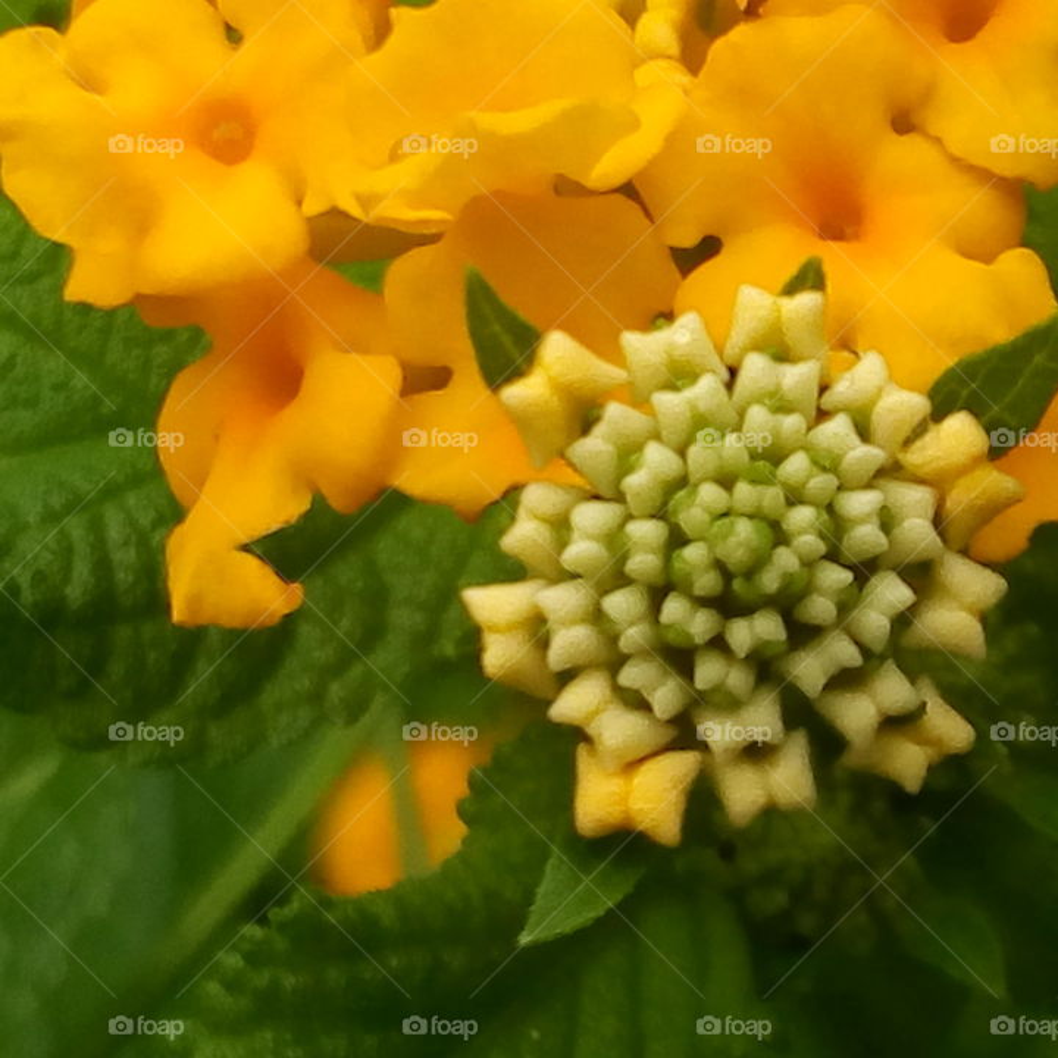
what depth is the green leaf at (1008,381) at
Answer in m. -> About 0.065 meters
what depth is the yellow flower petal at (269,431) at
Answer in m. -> About 0.069 meters
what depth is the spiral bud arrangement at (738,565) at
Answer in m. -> About 0.063 meters
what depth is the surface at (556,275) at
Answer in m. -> About 0.068 meters
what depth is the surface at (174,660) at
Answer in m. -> About 0.083 meters
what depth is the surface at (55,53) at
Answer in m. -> About 0.068 meters
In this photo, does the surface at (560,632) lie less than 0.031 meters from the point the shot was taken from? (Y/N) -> N
